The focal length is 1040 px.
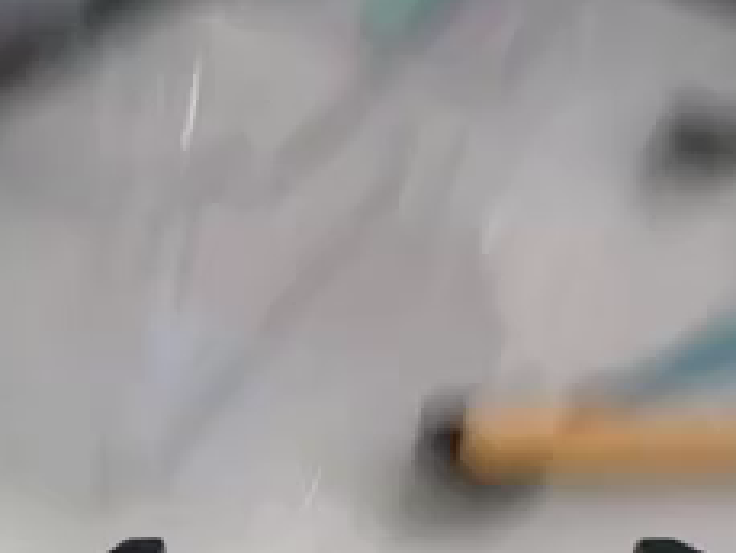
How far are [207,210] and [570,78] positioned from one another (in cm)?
22.4

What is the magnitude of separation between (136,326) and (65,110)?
12.7 centimetres

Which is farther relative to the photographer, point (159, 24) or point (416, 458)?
point (159, 24)

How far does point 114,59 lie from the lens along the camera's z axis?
46.2 centimetres

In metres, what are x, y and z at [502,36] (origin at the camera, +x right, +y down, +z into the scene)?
(0.068, -0.120, 0.555)

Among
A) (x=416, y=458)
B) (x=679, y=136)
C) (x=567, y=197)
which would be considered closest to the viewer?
(x=416, y=458)

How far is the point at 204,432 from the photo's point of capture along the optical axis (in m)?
0.312

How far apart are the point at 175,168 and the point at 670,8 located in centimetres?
34.6

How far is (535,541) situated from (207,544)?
0.098 m

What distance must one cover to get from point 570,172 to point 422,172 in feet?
0.228

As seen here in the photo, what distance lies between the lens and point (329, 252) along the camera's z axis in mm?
391

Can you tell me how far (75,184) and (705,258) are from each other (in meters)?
0.254

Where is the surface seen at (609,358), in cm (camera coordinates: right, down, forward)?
(8.6, 3.0, 37.8)

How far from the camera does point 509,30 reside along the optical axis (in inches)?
22.18

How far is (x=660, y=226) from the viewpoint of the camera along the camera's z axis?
0.452 m

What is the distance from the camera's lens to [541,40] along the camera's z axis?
565mm

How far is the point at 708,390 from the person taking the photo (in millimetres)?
377

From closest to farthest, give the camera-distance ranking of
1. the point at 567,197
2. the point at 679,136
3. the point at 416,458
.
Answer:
the point at 416,458 < the point at 567,197 < the point at 679,136

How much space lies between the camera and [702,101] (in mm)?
546

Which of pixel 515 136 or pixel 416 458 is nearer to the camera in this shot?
pixel 416 458

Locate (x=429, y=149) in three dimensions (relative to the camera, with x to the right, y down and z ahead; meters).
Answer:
(0.025, -0.053, 0.459)

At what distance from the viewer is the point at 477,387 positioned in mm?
352
